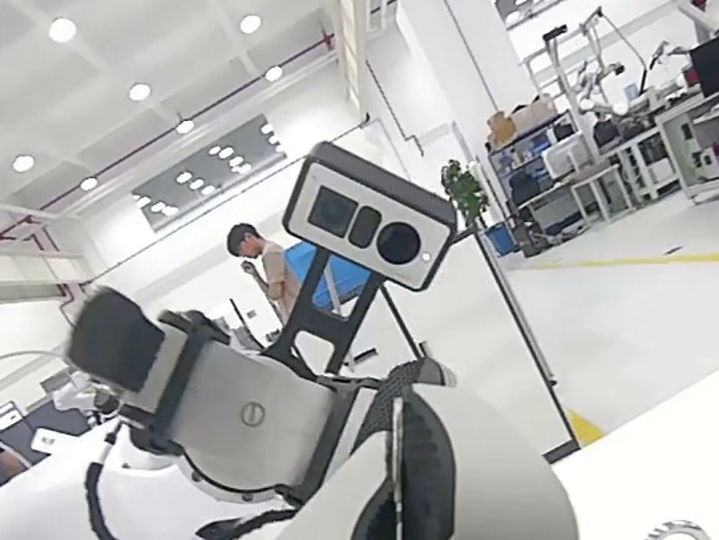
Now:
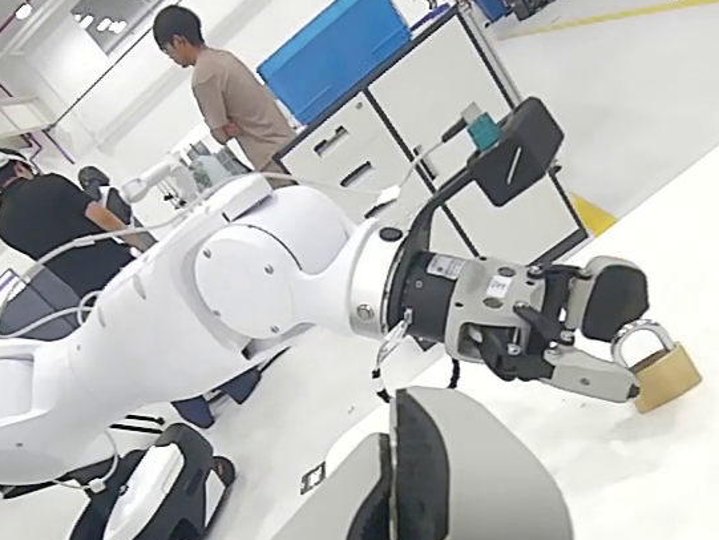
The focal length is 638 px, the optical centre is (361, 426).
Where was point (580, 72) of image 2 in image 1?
[578, 305]
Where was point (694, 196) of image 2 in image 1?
[717, 397]
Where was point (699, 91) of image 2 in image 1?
[691, 334]
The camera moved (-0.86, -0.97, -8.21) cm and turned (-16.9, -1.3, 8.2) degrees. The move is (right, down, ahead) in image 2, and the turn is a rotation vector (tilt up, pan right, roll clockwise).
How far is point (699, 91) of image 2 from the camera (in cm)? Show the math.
In image 1: (691, 334)
Lens distortion: too large to triangulate
Depth ≈ 257.0 cm
